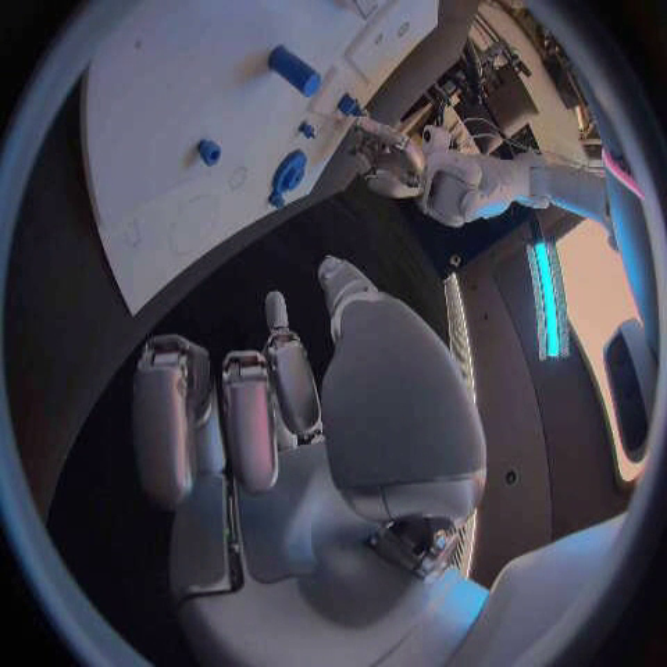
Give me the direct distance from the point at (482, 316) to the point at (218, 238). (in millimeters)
approx. 2880 millimeters
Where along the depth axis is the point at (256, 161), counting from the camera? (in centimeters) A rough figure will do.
approx. 17 centimeters
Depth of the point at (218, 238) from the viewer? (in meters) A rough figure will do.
approx. 0.21 meters
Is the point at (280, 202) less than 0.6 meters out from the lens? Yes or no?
yes
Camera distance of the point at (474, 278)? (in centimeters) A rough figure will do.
approx. 235 centimeters
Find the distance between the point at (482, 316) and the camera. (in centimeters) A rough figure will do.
approx. 204 centimeters
